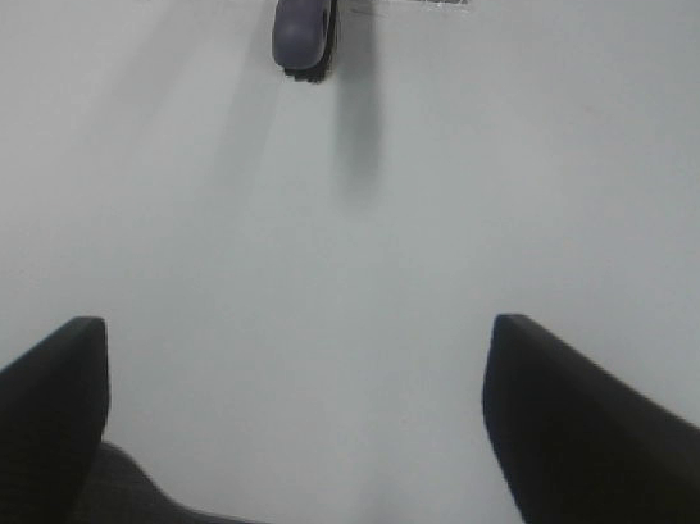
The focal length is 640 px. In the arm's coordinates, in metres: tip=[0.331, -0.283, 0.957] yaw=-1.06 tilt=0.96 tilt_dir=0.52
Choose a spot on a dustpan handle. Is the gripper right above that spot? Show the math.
Dustpan handle: at (303, 10)
Where the gripper would land: below the picture
Gap right in the picture ≈ 0.007 m
Gap up in the picture ≈ 0.233 m
Picture right, in the arm's axes = (cos(yaw), sin(yaw)) = (cos(-1.06), sin(-1.06)) = (0.489, -0.872)
Picture up, in the arm's axes = (-sin(yaw), cos(yaw)) = (0.872, 0.489)
Move = gap right × picture right + gap up × picture up = 0.007 × (0.489, -0.872) + 0.233 × (0.872, 0.489) = (0.207, 0.108) m
New position = tip + move = (0.331, -0.283) + (0.207, 0.108) = (0.538, -0.175) m
Distance to move = √(0.207² + 0.108²) = 0.233 m
Lined up (within 0.02 m)? 0.233 ≥ 0.02, so no
